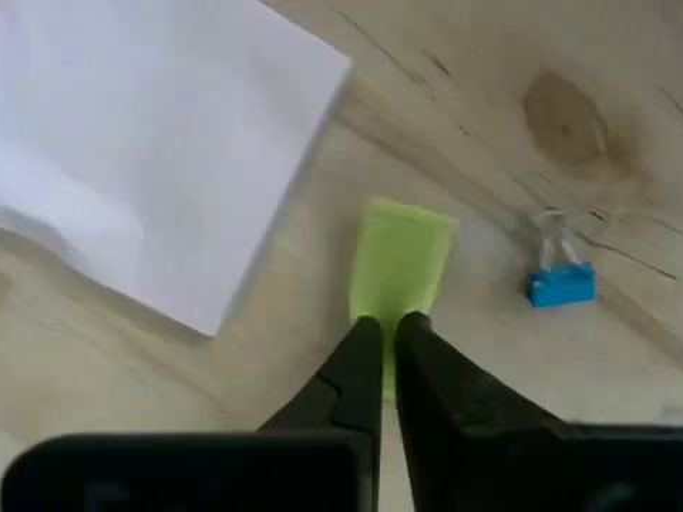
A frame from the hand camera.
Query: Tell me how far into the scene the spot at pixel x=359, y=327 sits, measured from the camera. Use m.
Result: 0.10
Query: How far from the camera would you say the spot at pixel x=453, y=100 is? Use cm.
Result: 10
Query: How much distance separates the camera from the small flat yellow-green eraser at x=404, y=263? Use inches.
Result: 4
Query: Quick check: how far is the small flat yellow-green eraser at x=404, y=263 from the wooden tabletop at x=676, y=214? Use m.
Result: 0.06
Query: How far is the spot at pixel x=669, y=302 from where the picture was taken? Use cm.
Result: 11
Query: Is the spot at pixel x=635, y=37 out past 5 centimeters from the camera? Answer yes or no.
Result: yes
